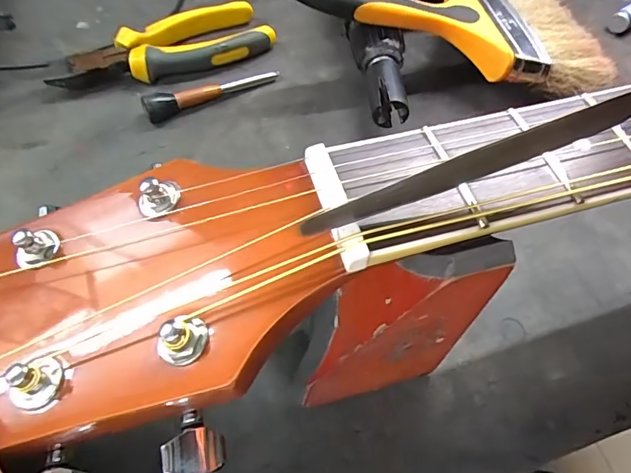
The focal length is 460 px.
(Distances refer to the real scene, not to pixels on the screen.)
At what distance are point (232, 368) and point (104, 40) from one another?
0.319 meters

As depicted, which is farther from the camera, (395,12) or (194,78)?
(194,78)

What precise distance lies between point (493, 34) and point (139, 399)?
0.301 meters

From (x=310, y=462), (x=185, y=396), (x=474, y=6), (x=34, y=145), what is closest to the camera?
(x=185, y=396)

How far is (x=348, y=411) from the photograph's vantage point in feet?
0.685

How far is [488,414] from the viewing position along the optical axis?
0.688 feet

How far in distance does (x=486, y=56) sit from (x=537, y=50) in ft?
0.131

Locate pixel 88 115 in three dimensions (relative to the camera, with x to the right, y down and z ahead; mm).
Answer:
(-147, -78, 300)

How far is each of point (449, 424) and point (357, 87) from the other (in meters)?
0.228

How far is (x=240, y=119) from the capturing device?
1.010ft

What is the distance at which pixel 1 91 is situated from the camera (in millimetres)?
303

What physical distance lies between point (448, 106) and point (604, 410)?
210mm

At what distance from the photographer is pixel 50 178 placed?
269 millimetres

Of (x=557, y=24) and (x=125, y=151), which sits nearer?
(x=125, y=151)

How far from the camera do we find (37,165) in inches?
10.76

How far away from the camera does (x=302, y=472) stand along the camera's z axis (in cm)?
19.6

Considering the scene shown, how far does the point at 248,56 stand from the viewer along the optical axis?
33.5 centimetres

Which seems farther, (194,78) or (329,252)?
(194,78)

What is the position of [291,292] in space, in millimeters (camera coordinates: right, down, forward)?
(-7, 16, 131)

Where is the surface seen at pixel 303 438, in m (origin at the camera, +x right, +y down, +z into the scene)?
(-0.005, 0.087, 0.203)

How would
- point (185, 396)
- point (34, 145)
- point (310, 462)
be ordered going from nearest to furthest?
point (185, 396) → point (310, 462) → point (34, 145)

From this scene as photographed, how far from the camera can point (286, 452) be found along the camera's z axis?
20.0 centimetres

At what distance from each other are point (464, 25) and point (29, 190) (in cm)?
28.7
